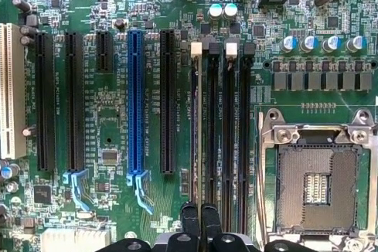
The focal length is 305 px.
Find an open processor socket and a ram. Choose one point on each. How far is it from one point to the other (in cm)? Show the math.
Open processor socket: at (315, 185), depth ≈ 19.3 cm
Ram: at (196, 128), depth ≈ 19.5 cm
Difference in the image plane ≈ 8.4 cm
Depth difference = 19.5 − 19.3 = 0.2 cm
Distance = √(difference in the image plane² + depth difference²) = √(8.4² + 0.2²) = 8.4 cm
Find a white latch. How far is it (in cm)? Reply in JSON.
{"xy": [196, 50], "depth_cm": 17.8}
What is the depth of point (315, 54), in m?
0.19
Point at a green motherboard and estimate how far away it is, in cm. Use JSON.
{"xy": [110, 114], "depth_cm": 20.2}
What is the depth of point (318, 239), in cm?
19.4
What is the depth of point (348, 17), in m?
0.19
